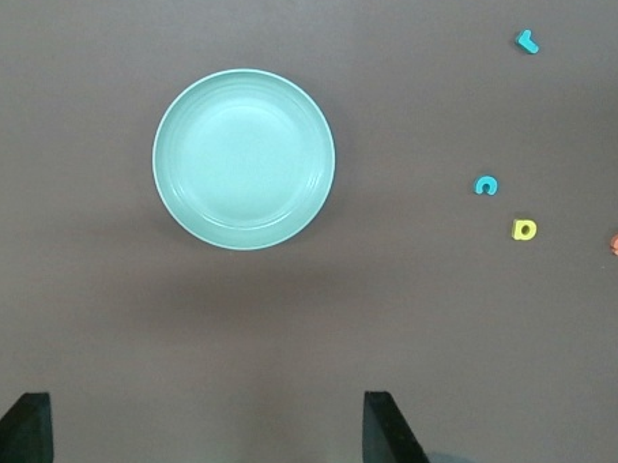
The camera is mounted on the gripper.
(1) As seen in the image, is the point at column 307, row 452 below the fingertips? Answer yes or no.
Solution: Yes.
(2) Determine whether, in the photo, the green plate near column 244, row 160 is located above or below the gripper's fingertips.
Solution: Above.
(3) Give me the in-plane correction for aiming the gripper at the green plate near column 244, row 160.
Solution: Right 0.012 meters, up 0.073 meters.
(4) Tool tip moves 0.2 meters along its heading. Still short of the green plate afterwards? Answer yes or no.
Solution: Yes.
